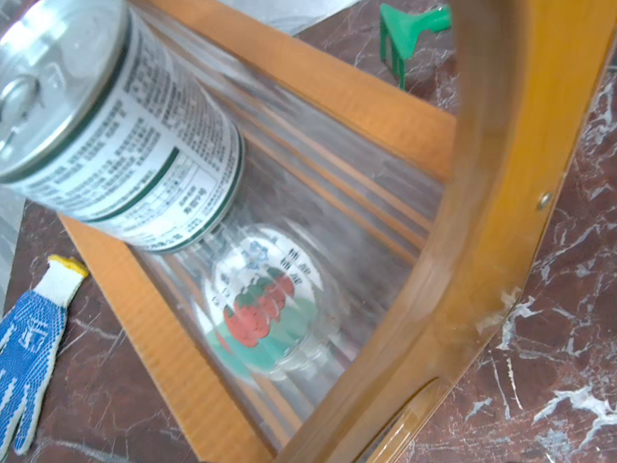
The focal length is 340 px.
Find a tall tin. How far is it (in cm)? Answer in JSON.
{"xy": [93, 124], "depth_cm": 10.3}
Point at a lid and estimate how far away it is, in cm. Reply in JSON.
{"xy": [35, 93], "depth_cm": 10.9}
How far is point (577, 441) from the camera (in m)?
0.21
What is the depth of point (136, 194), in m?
0.12
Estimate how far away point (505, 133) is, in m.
0.07
